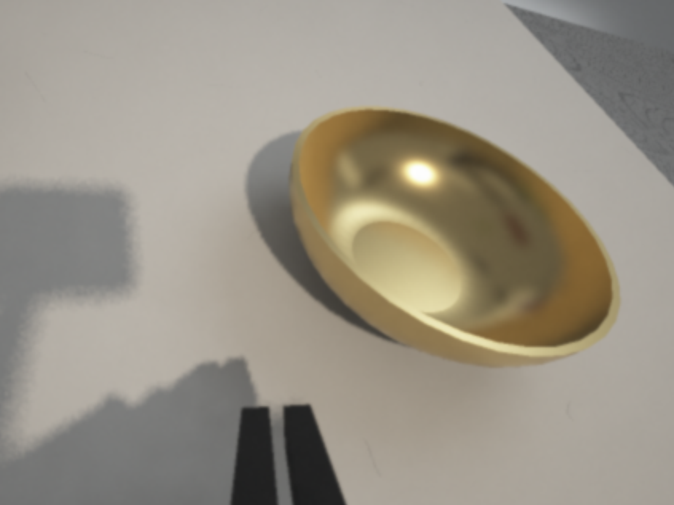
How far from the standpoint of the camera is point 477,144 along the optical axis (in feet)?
0.83

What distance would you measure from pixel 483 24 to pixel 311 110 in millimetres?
358

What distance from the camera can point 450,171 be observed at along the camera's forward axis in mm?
261

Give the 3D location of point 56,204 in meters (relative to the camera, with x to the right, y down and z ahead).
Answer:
(-0.120, -0.020, 0.179)

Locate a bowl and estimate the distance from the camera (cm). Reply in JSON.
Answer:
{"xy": [448, 239], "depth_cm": 25.5}

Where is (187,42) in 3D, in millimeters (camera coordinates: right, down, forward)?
(-106, -149, 308)

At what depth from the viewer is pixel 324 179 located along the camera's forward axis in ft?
0.75

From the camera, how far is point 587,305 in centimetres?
20.8

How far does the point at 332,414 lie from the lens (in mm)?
169

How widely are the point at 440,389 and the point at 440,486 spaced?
3.7 cm

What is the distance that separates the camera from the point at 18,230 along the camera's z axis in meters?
0.16

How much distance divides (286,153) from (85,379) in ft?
0.54

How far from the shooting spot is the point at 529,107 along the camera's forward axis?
430 millimetres

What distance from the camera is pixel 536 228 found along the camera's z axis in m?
0.25
